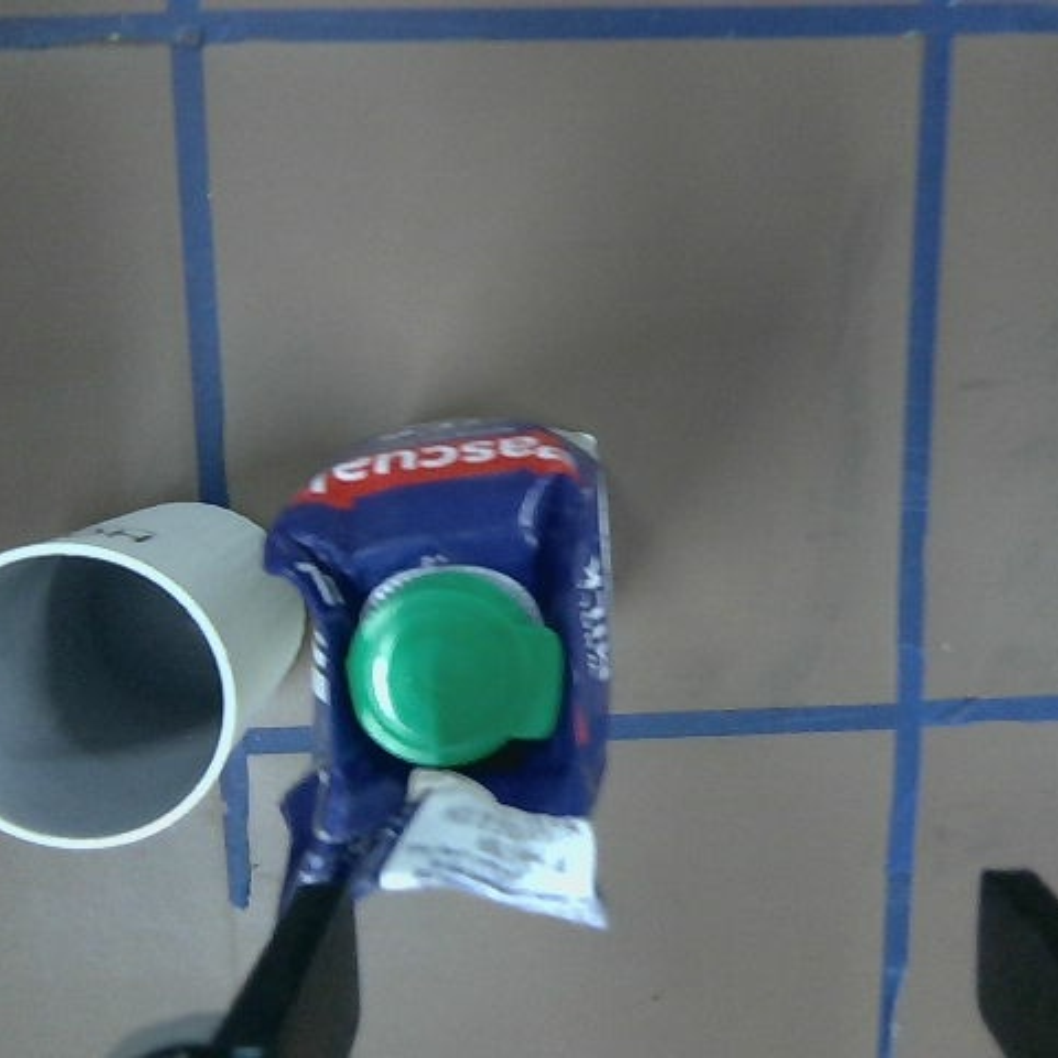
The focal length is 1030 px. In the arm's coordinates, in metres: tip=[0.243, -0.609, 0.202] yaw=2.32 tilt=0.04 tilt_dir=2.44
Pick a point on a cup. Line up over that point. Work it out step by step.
Cup: pixel (87, 673)
Spot straight below the gripper: (595, 630)
Error right in the image ≈ -0.172 m
Error up in the image ≈ -0.006 m
Image right, in the arm's axes = (cos(yaw), sin(yaw)) = (cos(2.32), sin(2.32)) = (-0.681, 0.732)
Image up, in the arm's axes = (-sin(yaw), cos(yaw)) = (-0.732, -0.681)
Move = error right · image right + error up · image up = -0.172 · (-0.681, 0.732) + (-0.006) · (-0.732, -0.681) = (0.122, -0.122) m
New position = tip + move = (0.243, -0.609) + (0.122, -0.122) = (0.365, -0.731) m
Distance to move = √(0.122² + (-0.122)²) = 0.173 m
Lined up before the move (within 0.02 m)? 0.173 ≥ 0.02, so no
